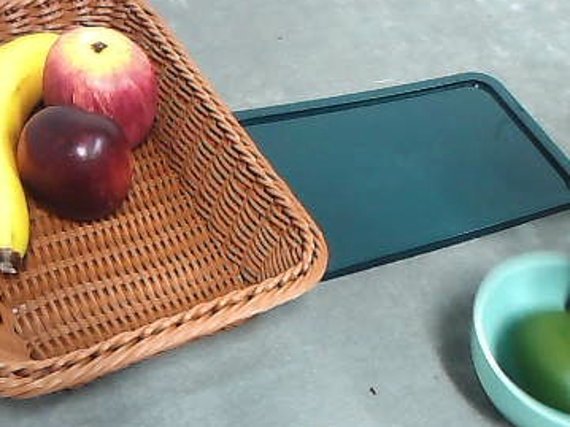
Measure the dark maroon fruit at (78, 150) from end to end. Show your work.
True size ~ 6.4 cm
Endpoints: (56, 213), (92, 113)
Size in the image = sqrt((92 - 56)**2 + (213 - 113)**2) = 106 px
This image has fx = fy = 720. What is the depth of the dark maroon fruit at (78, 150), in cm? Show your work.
Distance = focal length * true size / size in the image = 720 * 6.4 / 106 = 43.5 cm
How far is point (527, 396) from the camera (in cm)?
39.4
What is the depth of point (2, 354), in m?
0.361
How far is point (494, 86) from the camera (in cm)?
63.0
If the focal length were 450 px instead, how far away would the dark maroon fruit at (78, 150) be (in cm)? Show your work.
Distance = focal length * true size / size in the image = 450 * 6.4 / 106 = 27.2 cm
